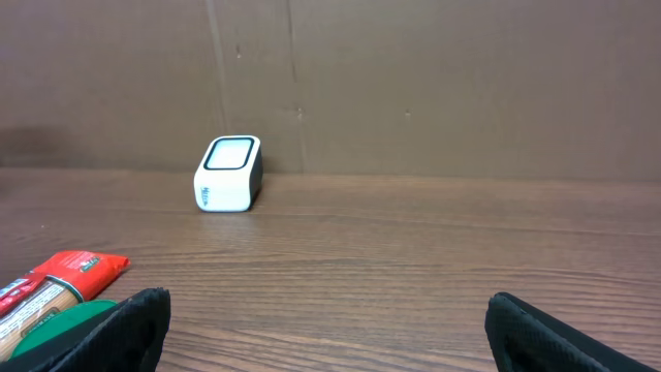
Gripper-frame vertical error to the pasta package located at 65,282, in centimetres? 16.3 cm down
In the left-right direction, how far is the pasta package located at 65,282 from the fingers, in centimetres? 27.2 cm to the left
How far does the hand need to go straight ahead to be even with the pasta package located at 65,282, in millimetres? roughly 195 mm
